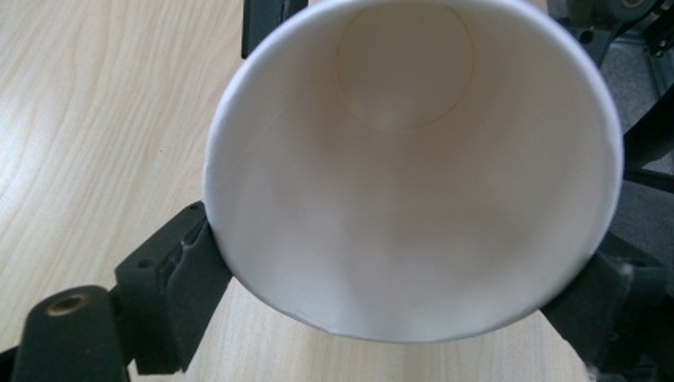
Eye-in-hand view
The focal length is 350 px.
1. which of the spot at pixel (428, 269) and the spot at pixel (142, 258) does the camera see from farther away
the spot at pixel (428, 269)
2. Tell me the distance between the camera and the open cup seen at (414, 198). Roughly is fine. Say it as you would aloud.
ten centimetres
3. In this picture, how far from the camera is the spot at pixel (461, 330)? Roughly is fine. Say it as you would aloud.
eight centimetres
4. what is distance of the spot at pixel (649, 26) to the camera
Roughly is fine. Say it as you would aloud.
one hundred ten centimetres
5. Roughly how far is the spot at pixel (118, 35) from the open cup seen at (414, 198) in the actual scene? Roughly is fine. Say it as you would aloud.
twenty-nine centimetres
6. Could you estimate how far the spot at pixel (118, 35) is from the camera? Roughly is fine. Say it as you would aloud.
twenty-seven centimetres
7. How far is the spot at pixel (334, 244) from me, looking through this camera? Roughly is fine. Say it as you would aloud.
ten centimetres
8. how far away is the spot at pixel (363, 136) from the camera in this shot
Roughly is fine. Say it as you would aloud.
eleven centimetres
